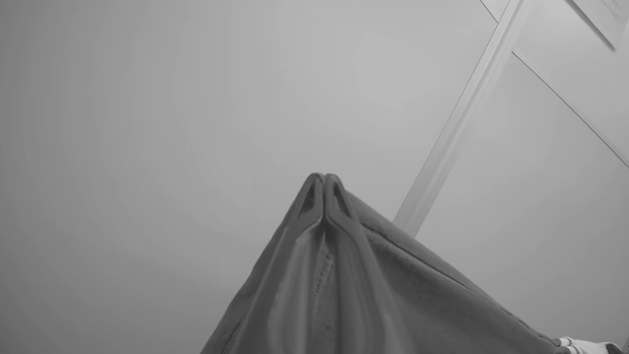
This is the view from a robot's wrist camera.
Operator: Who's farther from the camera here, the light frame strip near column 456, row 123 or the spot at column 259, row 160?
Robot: light frame strip near column 456, row 123
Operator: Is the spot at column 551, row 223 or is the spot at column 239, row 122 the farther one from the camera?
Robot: spot at column 551, row 223
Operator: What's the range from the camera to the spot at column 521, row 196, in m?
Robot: 0.603
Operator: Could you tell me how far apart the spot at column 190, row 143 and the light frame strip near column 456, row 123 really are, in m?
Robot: 0.522
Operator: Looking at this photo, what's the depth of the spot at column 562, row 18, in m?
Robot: 0.562
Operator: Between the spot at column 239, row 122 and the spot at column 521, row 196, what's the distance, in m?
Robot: 0.708
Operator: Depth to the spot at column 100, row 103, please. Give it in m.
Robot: 0.318
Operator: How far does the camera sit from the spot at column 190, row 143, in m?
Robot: 0.362
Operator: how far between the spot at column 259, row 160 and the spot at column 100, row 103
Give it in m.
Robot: 0.231
